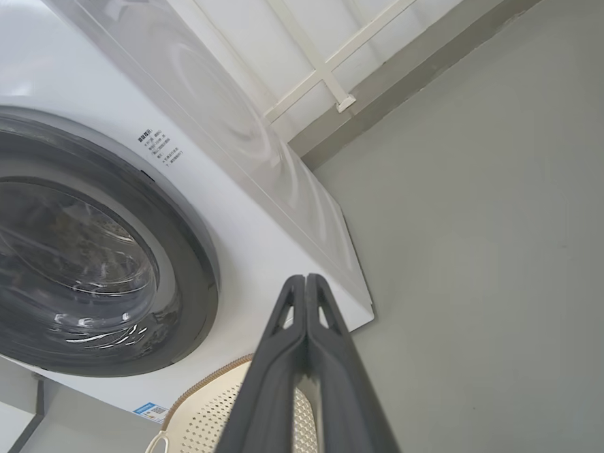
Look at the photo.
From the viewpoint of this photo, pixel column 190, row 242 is 42 centimeters away.
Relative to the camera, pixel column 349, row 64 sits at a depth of 122 centimeters.
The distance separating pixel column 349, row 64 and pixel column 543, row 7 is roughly 59 centimeters.
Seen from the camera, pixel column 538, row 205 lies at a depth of 55 centimeters.
